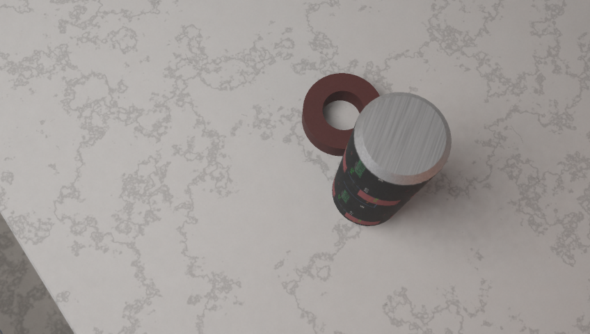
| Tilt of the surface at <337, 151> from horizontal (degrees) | 89 degrees |
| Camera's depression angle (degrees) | 74 degrees |
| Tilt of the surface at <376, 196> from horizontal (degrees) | 90 degrees |
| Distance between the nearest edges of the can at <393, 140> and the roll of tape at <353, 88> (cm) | 0.5 centimeters |
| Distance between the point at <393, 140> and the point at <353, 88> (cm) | 14.1 centimeters |
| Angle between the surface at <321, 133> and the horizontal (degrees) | 0 degrees |
